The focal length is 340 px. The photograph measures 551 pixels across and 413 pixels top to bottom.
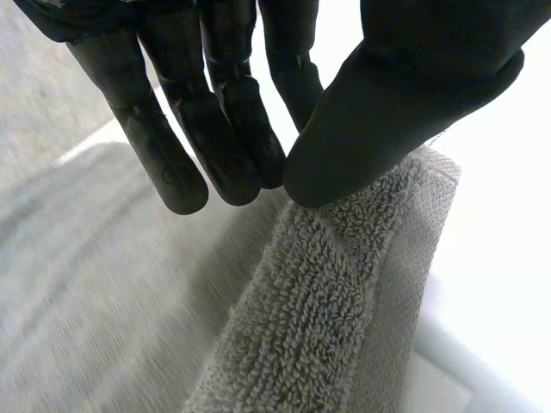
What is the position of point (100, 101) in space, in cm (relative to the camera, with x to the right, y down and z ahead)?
(-33.1, -20.4, 63.2)

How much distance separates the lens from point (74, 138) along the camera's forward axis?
627mm

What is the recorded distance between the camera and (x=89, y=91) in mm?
618

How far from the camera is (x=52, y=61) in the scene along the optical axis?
57.5 centimetres

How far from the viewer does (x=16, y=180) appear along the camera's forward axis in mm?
598

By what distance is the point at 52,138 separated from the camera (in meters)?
0.609

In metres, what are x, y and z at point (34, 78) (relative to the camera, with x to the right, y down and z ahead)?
(-0.412, -0.222, 0.569)

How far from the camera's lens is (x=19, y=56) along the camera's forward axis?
550mm

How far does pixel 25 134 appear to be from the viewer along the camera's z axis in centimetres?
58.6

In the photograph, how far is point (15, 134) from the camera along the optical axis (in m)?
0.579

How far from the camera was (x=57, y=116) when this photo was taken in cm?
60.2

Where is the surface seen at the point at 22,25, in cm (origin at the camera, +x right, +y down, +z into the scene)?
(-40.9, -29.7, 54.1)

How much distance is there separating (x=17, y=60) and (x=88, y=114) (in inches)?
4.95
